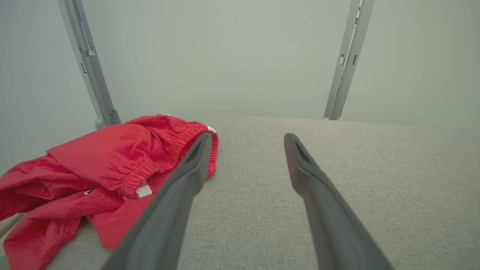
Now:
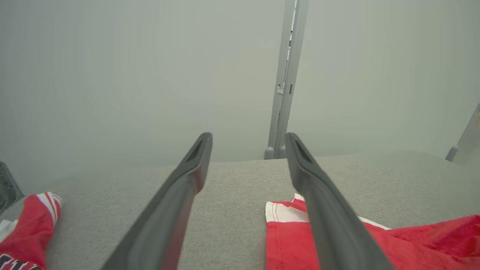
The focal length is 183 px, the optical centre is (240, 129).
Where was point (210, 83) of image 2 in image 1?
[276, 50]
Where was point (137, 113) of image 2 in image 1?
[213, 75]
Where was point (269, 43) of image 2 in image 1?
[337, 11]
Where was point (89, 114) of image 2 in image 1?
[177, 75]
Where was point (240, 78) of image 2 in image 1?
[305, 46]
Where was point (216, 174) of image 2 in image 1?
[282, 120]
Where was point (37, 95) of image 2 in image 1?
[142, 58]
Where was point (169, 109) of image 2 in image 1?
[239, 73]
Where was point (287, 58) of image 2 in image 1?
[355, 26]
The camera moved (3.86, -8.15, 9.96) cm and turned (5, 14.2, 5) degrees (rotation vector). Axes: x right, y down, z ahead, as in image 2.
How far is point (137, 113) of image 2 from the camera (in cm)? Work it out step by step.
Same point in image 1: (213, 75)
Lens distortion: small
Corrected for the turn = (213, 75) rotated by (-5, -14.2, -5) degrees = (161, 93)
Disparity in x = 161 - 137 = 24 px
Pixels from centre = 161 - 240 = -79 px
Depth = (focal length * move right - pixels from centre * move ahead) / disparity = (183 * 3.86 - (-79) * 9.96) / 24 = (706.38 - (-786.84)) / 24 = 1493.22 / 24 = 62.2 cm
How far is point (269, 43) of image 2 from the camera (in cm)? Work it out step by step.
Same point in image 1: (337, 11)
Lens distortion: small
Corrected for the turn = (337, 11) rotated by (-5, -14.2, -5) degrees = (273, 36)
Disparity in y = 36 - 43 = -7 px, too small to triangulate
Depth by eye: about 59.8 cm
